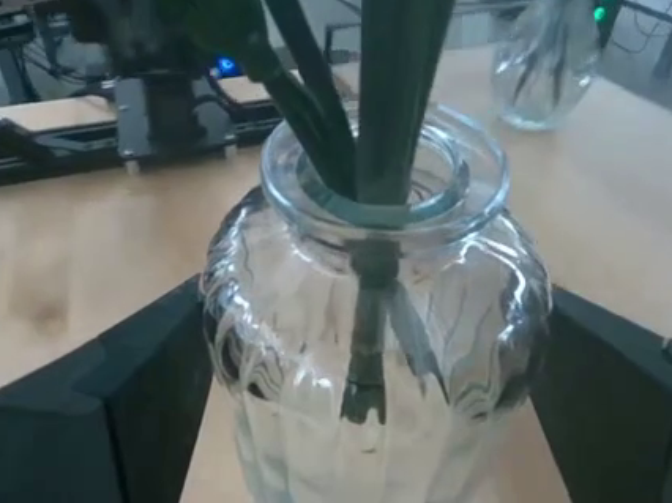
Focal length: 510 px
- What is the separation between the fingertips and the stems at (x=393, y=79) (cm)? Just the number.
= 5.8
